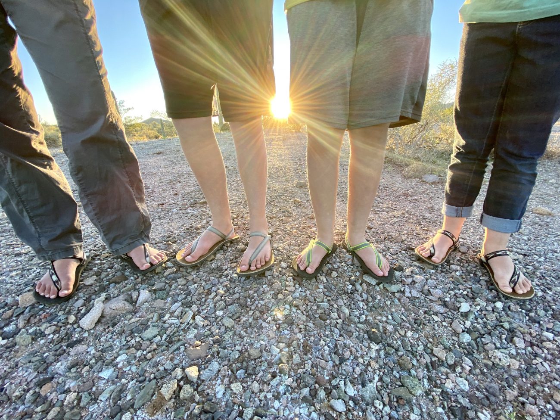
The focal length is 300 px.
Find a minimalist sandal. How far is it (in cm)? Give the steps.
Location: (210, 250)
Edges: (178, 262), (238, 234)
Size in pixels = √((238 - 178)² + (262 - 234)²) = 66 px
Physical size ≈ 21.3 cm
Depth = focal length · physical size / size in pixels = 300 · 21.3 / 66 = 96.8 cm
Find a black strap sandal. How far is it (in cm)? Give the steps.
Location: (59, 283)
Edges: (42, 303), (87, 256)
Size in pixels = √((87 - 42)² + (303 - 256)²) = 65 px
Physical size ≈ 17.9 cm
Depth = focal length · physical size / size in pixels = 300 · 17.9 / 65 = 82.6 cm
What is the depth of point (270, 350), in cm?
67.7
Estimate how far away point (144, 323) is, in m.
0.744
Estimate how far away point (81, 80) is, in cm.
71.4
